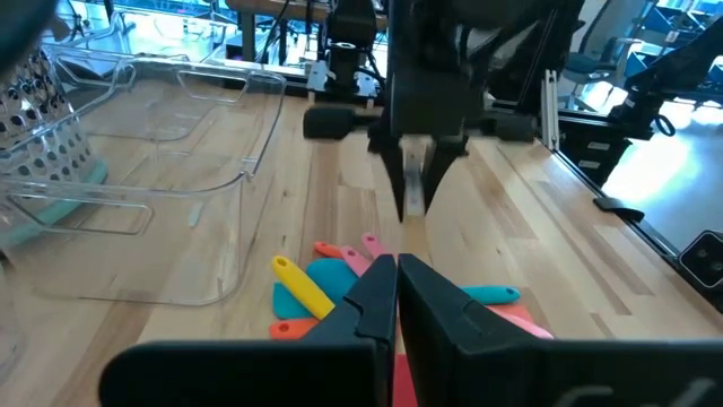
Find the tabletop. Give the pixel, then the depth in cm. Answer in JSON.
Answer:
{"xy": [542, 226], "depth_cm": 42.3}

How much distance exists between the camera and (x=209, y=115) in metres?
0.541

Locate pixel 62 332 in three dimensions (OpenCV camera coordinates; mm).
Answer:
(-196, 82, 235)

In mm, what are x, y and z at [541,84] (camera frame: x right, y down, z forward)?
(327, -226, 670)

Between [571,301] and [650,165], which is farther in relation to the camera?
[650,165]

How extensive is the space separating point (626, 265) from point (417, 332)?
0.408 metres

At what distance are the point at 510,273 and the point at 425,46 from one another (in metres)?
0.221

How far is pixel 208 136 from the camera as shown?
490 millimetres

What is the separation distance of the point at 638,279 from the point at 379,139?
0.999 feet

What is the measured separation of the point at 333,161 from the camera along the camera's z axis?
48.0 centimetres

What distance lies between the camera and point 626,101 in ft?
2.413

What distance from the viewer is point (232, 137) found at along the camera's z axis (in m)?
0.497

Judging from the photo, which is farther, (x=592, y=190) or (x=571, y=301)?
(x=592, y=190)

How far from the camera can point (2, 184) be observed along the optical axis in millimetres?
263

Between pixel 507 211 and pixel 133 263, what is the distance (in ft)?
1.279

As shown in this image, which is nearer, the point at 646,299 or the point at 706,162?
the point at 646,299

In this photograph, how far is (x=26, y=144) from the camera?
0.276m

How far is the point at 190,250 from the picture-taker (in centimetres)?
31.3
